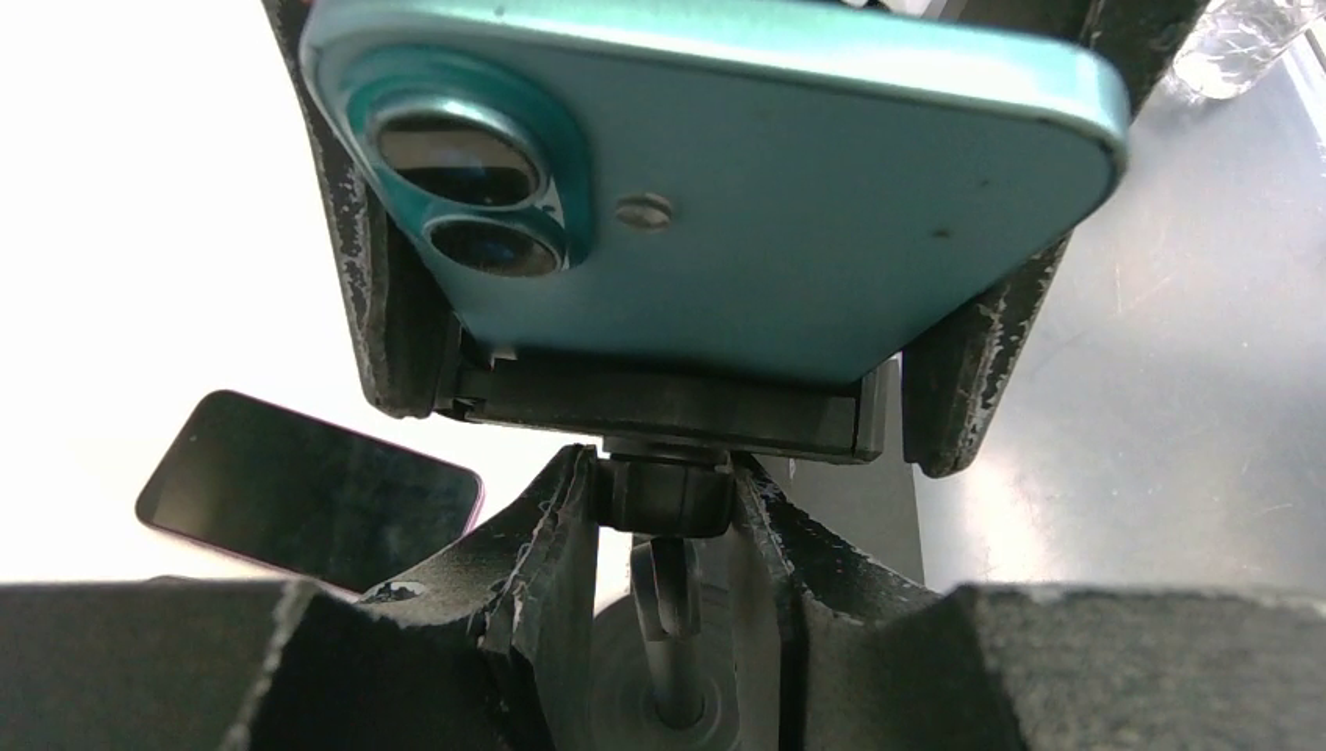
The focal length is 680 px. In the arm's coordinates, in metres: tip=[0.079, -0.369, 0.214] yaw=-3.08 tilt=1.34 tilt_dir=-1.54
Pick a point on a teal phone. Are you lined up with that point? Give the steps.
Teal phone: pixel (706, 186)
Going straight down, the gripper lands at: (666, 466)
Gap right in the picture ≈ -0.006 m (measured in the arm's xy plane; from this camera angle, the point appears right of the landing spot)
Gap up in the picture ≈ -0.004 m
Picture right, in the arm's axes = (cos(yaw), sin(yaw)) = (cos(-3.08), sin(-3.08)) = (-0.998, -0.062)
Picture up, in the arm's axes = (-sin(yaw), cos(yaw)) = (0.062, -0.998)
Move = gap right × picture right + gap up × picture up = -0.006 × (-0.998, -0.062) + (-0.004) × (0.062, -0.998) = (0.006, 0.004) m
Goal = tip + move = (0.079, -0.369) + (0.006, 0.004) = (0.085, -0.365) m
Length of the move = √(0.006² + 0.004²) = 0.007 m
Lined up (within 0.02 m)? 0.007 < 0.02, so yes
